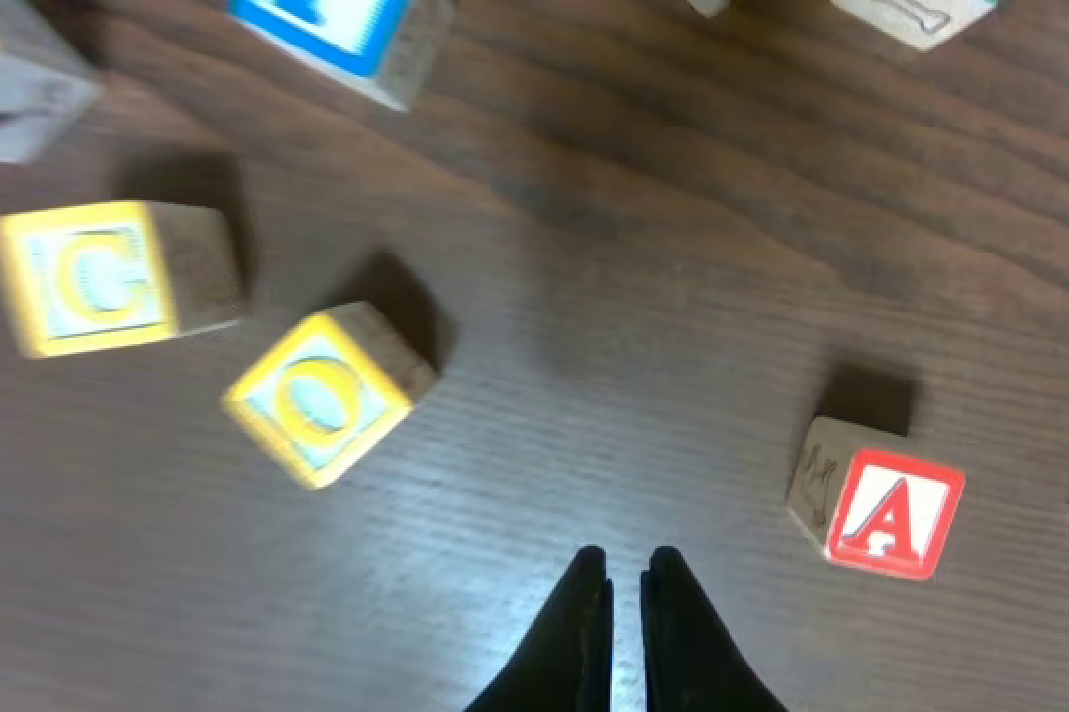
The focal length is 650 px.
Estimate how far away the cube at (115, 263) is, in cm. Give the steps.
Actual size ≈ 3.0 cm
Edges: (107, 205), (127, 346)
Apparent size = √((127 - 107)² + (346 - 205)²) = 142 px
Distance from the camera = focal length × actual size / apparent size = 650 × 3.0 / 142 = 13.7 cm
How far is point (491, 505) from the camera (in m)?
0.18
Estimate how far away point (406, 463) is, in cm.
17.5
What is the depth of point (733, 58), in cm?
16.5
